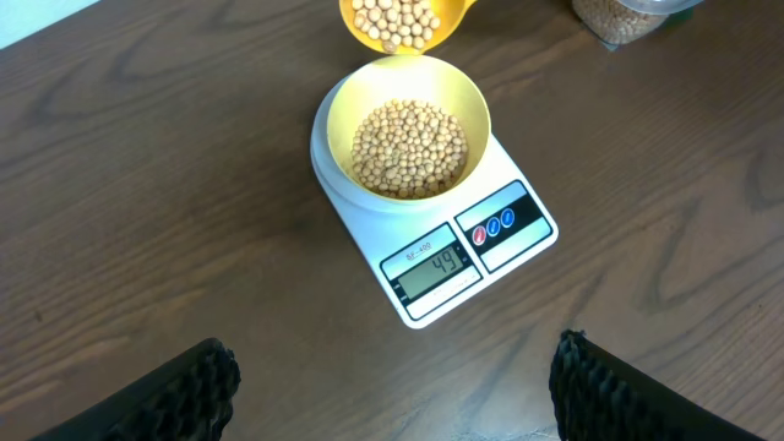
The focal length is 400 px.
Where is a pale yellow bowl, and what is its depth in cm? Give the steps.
Location: (404, 77)
Edge pixels: (353, 182), (462, 73)
Apparent size = √((462 − 353)² + (182 − 73)²) = 154 px
True size ≈ 11.8 cm
Depth = focal length × true size ÷ apparent size = 400 × 11.8 ÷ 154 = 30.6 cm
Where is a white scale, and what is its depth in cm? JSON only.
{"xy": [442, 249], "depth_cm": 32.6}
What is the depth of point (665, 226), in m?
0.349
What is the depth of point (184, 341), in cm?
32.7
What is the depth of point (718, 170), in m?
0.363
